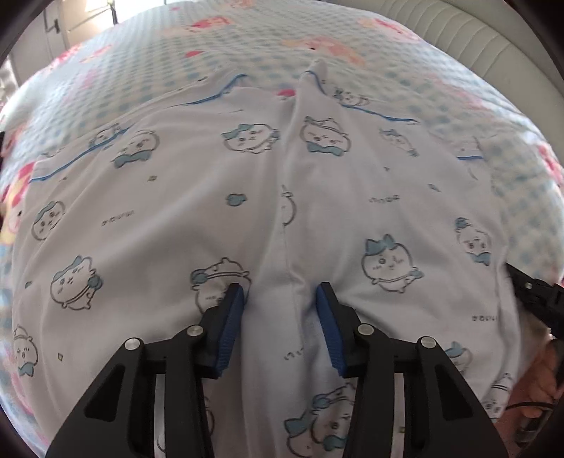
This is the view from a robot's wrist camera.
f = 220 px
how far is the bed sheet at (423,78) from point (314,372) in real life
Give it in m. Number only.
0.514
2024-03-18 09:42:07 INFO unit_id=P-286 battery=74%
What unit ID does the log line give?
The unit ID in the log line is P-286.
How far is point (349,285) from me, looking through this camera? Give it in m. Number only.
0.104
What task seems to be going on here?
Handling or folding clothing
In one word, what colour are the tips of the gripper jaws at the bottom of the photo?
Blue
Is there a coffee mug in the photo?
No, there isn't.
